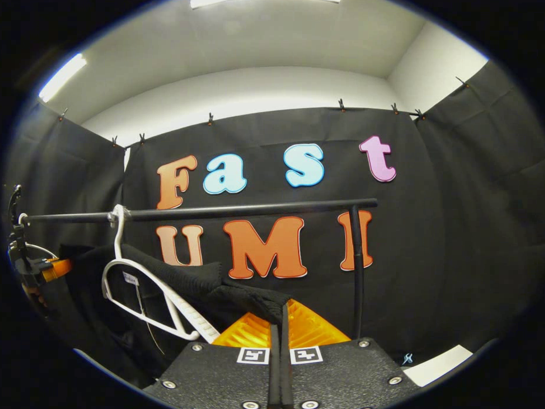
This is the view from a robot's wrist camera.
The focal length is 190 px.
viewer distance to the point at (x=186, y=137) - 1092mm
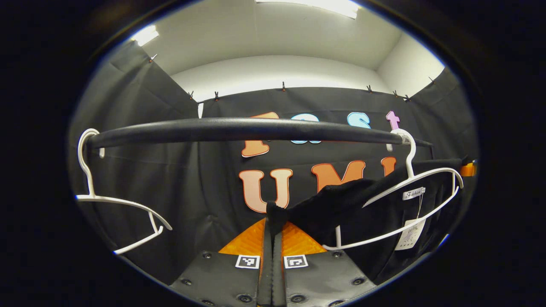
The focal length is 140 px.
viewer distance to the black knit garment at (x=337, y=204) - 144mm
